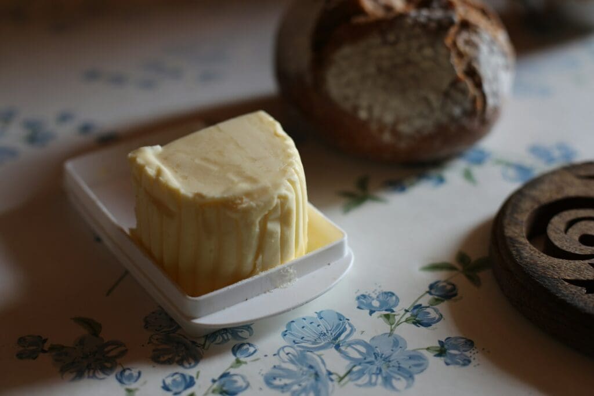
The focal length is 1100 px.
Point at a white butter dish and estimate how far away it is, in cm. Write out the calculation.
Pixel: (218, 305)
Endpoints: (64, 182), (311, 298)
Size in the image = √((311 - 64)² + (298 - 182)²) = 273 px
Physical size ≈ 14.1 cm
Depth = focal length × physical size / size in the image = 1100 × 14.1 / 273 = 56.8 cm
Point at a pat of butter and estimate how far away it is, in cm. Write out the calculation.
Pixel: (221, 202)
Endpoints: (141, 241), (301, 164)
Size in the image = √((301 - 141)² + (241 - 164)²) = 178 px
Physical size ≈ 8.8 cm
Depth = focal length × physical size / size in the image = 1100 × 8.8 / 178 = 54.4 cm
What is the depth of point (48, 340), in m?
0.555
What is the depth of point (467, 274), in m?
0.596
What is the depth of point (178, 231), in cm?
54.2
